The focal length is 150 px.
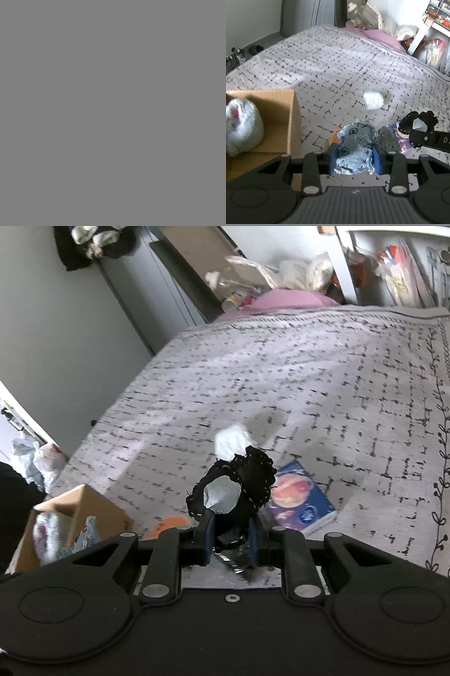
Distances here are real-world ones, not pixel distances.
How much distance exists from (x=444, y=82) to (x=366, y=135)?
62.7 cm

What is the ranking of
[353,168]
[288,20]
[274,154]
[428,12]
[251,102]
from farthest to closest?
[288,20] → [428,12] → [274,154] → [251,102] → [353,168]

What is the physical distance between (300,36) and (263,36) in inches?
44.89

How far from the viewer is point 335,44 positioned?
565 millimetres

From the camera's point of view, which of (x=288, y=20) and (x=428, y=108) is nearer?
(x=428, y=108)

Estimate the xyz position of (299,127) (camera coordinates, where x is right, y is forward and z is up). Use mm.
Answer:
(-70, 261, -27)

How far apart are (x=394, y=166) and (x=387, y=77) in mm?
438

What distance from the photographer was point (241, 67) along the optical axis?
0.392 meters

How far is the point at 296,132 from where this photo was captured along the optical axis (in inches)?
9.19

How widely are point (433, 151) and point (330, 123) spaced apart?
0.856 feet

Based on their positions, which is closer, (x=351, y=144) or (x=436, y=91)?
(x=351, y=144)

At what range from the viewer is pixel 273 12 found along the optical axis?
1.241m

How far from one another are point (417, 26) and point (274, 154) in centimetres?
116.0

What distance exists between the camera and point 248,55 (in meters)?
1.170

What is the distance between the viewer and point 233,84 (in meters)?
0.350

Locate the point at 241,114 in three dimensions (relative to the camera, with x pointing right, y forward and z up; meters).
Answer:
(-0.167, 0.218, -0.005)

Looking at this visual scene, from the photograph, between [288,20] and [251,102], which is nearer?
[251,102]

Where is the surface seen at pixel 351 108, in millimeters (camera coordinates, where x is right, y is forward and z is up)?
(33, 353, 7)

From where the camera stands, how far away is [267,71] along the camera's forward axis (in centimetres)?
41.0

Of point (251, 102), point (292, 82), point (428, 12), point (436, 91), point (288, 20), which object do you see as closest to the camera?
point (251, 102)

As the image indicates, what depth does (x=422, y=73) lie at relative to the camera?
1.757 feet

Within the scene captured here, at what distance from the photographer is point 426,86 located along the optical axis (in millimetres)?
474

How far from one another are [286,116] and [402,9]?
3.611 feet
